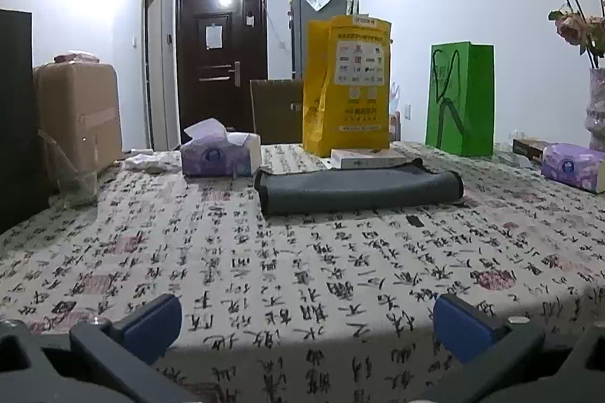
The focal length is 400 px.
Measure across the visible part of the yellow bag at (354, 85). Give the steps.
Actual size ≈ 19.1 cm
Opposite edges: (303, 85), (389, 86)
Size in pixels = sqrt((389 - 303)^2 + (86 - 85)^2) = 86 px
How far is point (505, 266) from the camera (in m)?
0.35
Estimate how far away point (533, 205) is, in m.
0.52
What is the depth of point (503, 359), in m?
0.07
